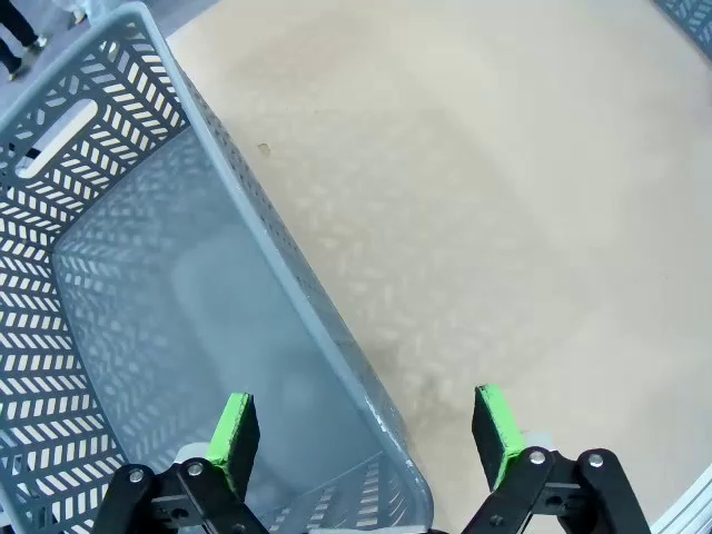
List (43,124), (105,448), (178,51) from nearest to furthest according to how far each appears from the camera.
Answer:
(43,124), (105,448), (178,51)

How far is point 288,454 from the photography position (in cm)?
23.9

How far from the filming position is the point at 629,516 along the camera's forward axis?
63mm

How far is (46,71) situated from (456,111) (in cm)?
28.1

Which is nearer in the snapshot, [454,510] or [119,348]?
[454,510]

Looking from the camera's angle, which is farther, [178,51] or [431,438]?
[178,51]

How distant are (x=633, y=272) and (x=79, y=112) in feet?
1.299

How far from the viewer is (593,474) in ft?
0.259

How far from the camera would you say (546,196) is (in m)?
0.248

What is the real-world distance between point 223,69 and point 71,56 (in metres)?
0.144

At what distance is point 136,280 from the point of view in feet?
0.898

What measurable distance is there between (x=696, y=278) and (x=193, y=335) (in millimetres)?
371

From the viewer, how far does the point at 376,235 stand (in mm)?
260

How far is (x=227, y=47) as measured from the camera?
30.5 cm

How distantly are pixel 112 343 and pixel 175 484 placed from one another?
0.757 feet

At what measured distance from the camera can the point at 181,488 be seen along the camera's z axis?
3.34 inches

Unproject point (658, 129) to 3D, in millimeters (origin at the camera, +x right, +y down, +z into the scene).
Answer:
(243, -112, 243)

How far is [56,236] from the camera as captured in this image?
29.0 cm

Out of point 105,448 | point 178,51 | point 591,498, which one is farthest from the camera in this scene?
point 178,51

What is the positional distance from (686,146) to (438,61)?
22.0 centimetres

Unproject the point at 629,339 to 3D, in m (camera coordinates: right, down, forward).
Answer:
(0.185, 0.048, 0.225)

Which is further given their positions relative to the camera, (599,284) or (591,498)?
(599,284)

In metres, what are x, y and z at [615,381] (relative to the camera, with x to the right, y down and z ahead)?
(0.174, 0.075, 0.222)
